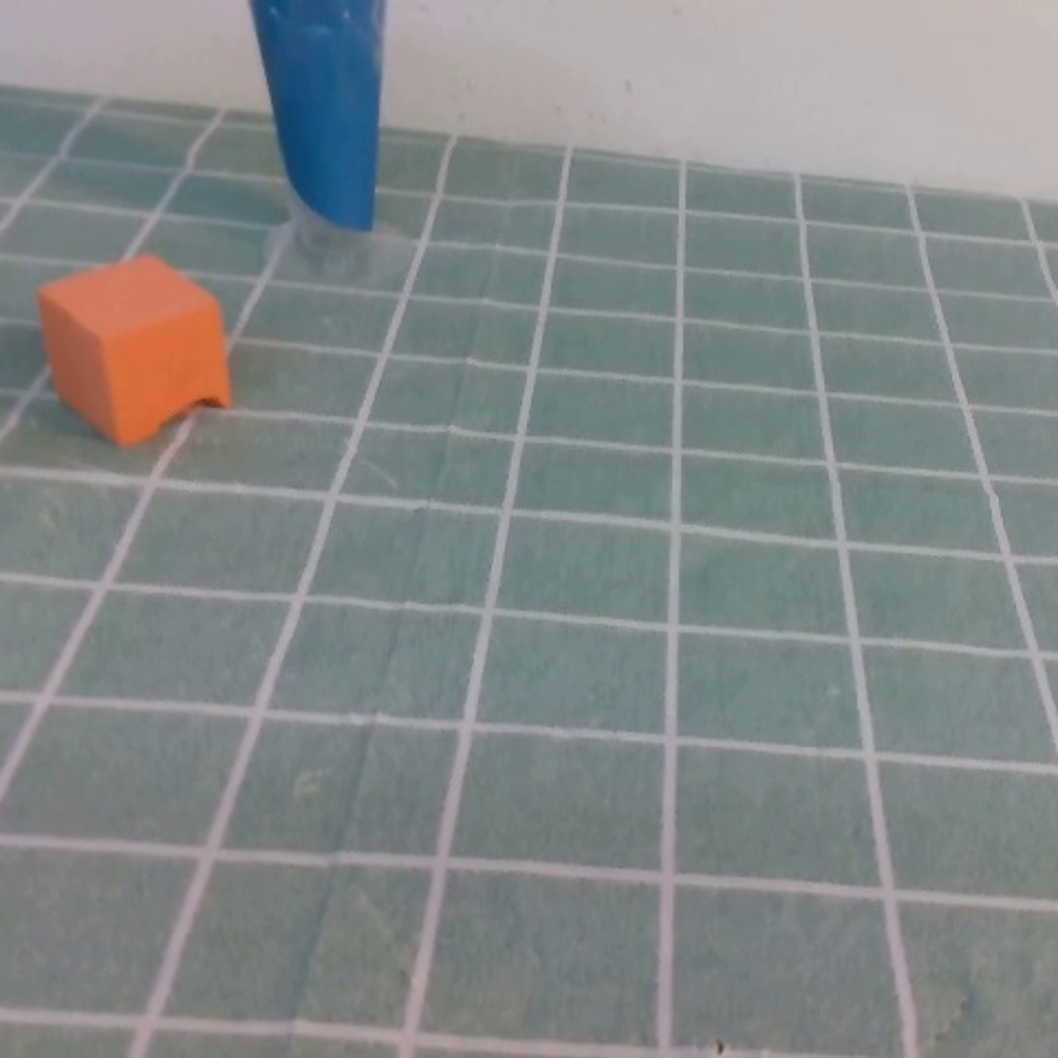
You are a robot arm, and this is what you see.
A gripper closing on the orange block at (133, 331) needs an opening of about 1.9 inches.
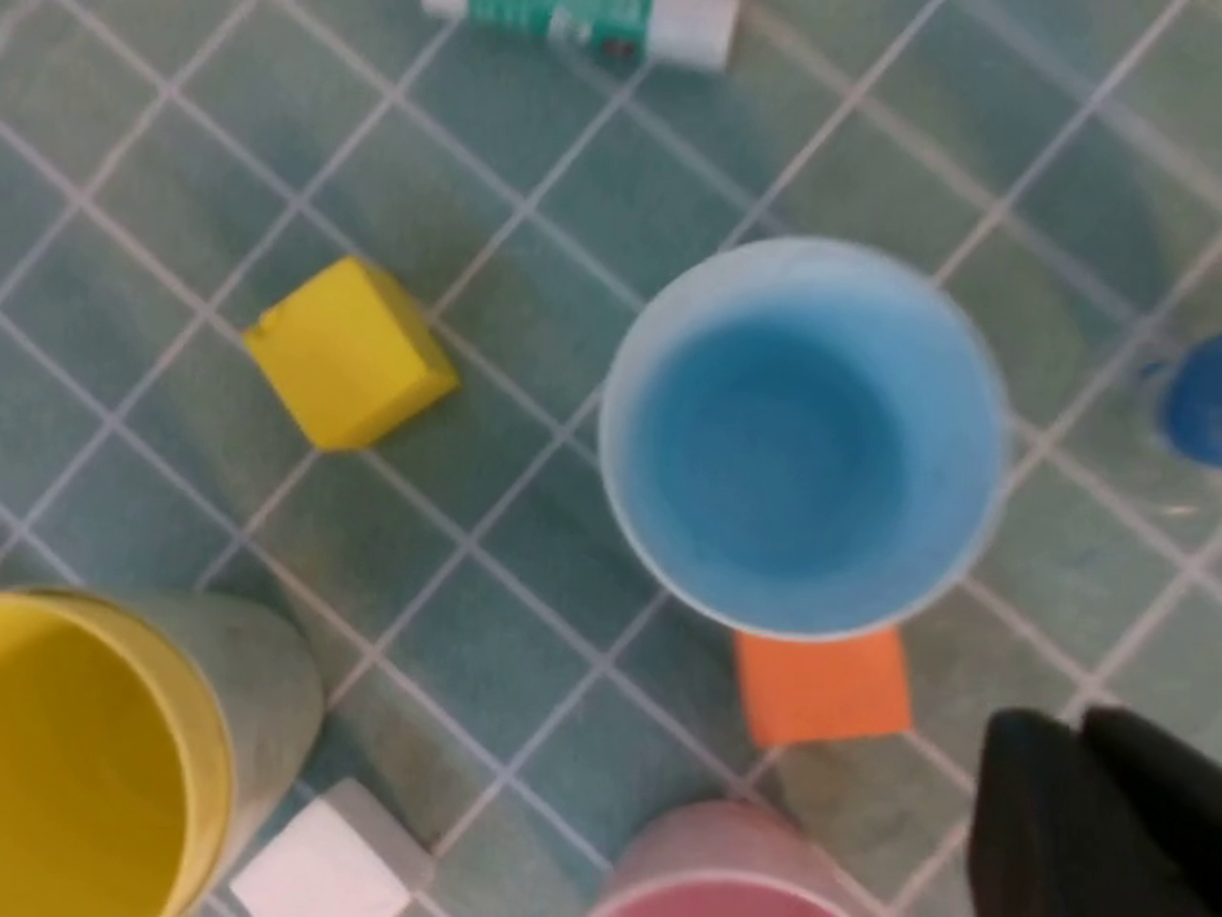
A gripper closing on the yellow block at (350, 358) needs an opening of about 1.6 inches.
